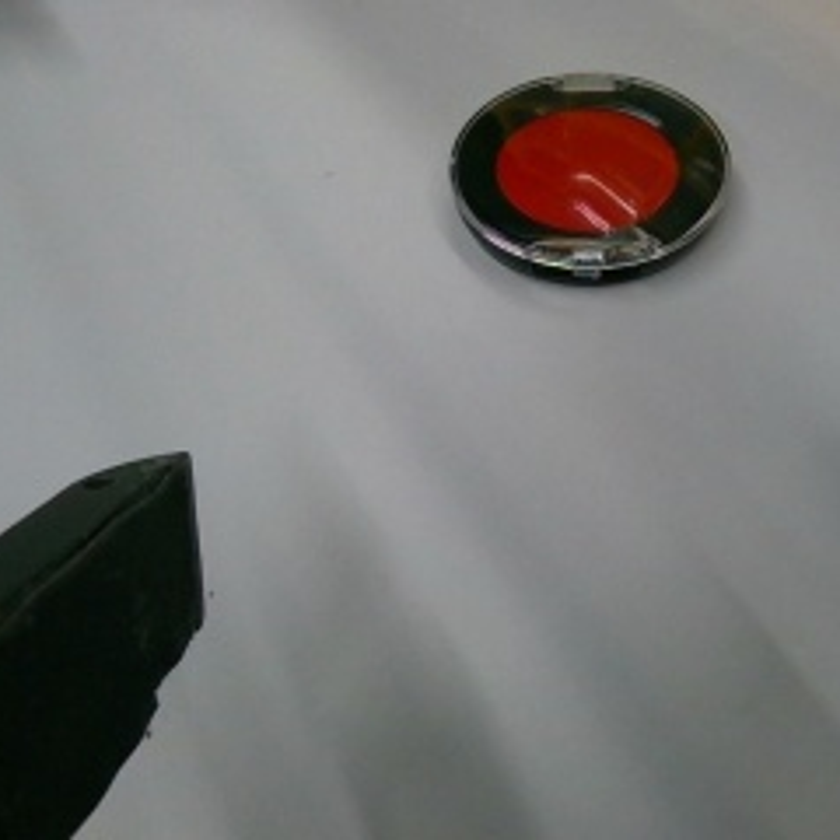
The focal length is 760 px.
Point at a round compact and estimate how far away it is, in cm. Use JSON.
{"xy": [589, 155], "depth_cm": 17.3}
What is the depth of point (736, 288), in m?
0.159
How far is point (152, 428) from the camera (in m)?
0.149
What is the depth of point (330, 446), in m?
0.144
